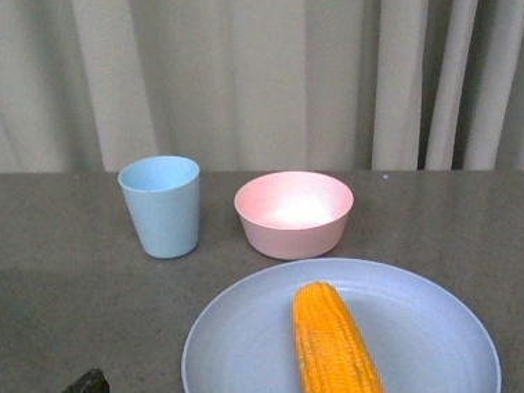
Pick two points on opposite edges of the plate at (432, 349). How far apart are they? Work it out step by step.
True span ≈ 21.5 cm
Opposite edges: (183, 375), (501, 375)
Span in the image = 501 - 183 = 318 px
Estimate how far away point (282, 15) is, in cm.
59.3
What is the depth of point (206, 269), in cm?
53.0
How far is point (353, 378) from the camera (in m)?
0.344
